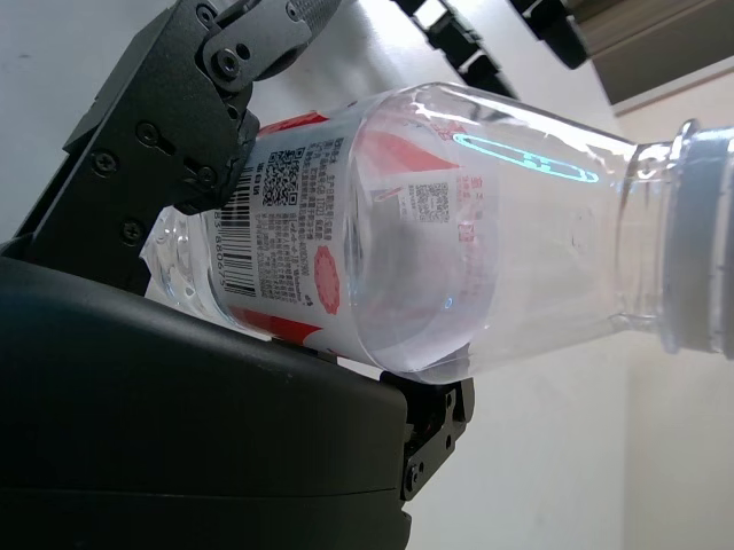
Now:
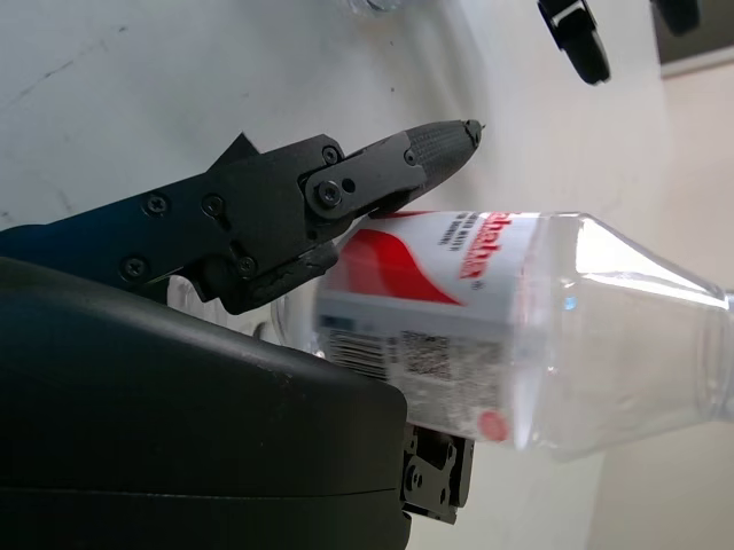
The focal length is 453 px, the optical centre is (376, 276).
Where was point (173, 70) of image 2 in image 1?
[70, 121]
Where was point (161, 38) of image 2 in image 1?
[57, 95]
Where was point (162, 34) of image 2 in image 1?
[58, 92]
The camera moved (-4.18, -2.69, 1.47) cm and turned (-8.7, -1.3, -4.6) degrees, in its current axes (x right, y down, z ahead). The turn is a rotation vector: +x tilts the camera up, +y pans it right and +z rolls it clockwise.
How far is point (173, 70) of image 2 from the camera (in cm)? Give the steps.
Match in image 1: (70, 121)
Lens distortion: small
With the camera's turn undone = (70, 121) rotated by (8.7, 1.3, 4.6) degrees = (81, 17)
Shift in x = 81 - 173 = -92 px
Pixels from centre = 81 - 376 = -295 px
Depth = (focal length * move right - pixels from centre * move ahead) / shift = (453 * (-4.18) - (-295) * 1.47) / (-92) = (-1893.54 - (-433.65)) / (-92) = -1459.89 / (-92) = 15.9 cm
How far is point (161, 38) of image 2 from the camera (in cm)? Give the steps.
Match in image 1: (57, 95)
Lens distortion: small
With the camera's turn undone = (57, 95) rotated by (8.7, 1.3, 4.6) degrees = (66, -14)
Shift in x = 66 - 161 = -95 px
Pixels from centre = 66 - 376 = -310 px
Depth = (focal length * move right - pixels from centre * move ahead) / shift = (453 * (-4.18) - (-310) * 1.47) / (-95) = (-1893.54 - (-455.7)) / (-95) = -1437.84 / (-95) = 15.1 cm
